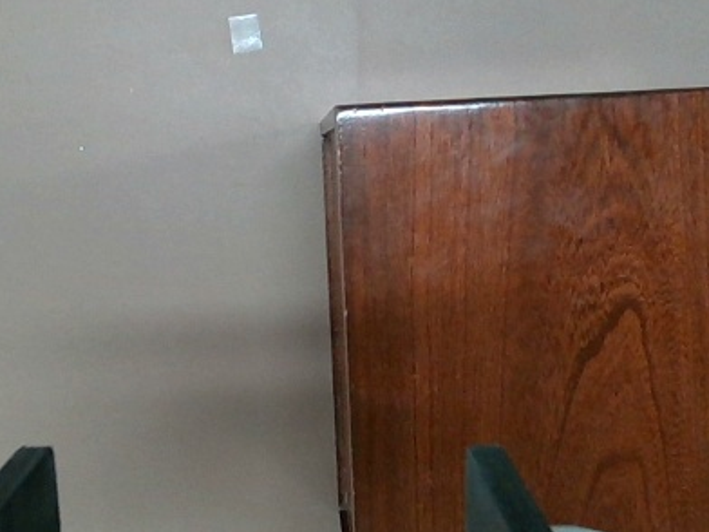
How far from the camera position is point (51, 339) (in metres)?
0.579

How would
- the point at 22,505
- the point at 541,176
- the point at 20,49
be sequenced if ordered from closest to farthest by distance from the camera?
the point at 22,505 < the point at 541,176 < the point at 20,49

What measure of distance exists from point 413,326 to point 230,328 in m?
0.244

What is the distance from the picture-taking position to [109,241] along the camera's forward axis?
57.2 cm

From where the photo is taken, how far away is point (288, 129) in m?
0.573

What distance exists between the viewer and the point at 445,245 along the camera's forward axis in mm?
387

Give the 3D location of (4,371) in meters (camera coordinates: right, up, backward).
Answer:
(-0.301, -0.092, -0.579)

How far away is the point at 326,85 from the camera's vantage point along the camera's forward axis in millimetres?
571

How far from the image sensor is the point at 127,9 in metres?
0.544

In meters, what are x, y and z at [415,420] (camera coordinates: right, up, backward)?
(0.033, -0.085, -0.401)

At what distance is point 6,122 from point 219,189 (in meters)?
0.186

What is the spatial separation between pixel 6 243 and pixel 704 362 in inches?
20.24

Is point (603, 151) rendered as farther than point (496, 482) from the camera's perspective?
Yes

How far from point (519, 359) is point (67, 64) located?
416 mm

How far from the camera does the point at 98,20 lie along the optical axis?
543 millimetres

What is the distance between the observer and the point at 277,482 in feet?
2.023

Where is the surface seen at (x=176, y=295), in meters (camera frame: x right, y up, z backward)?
(-0.151, -0.025, -0.584)

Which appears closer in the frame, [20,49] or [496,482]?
[496,482]

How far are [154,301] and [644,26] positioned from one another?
0.466 meters

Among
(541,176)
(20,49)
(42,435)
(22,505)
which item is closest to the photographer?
(22,505)

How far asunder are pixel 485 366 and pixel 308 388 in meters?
0.240

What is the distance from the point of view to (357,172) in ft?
1.236

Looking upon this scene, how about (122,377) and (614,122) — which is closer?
(614,122)
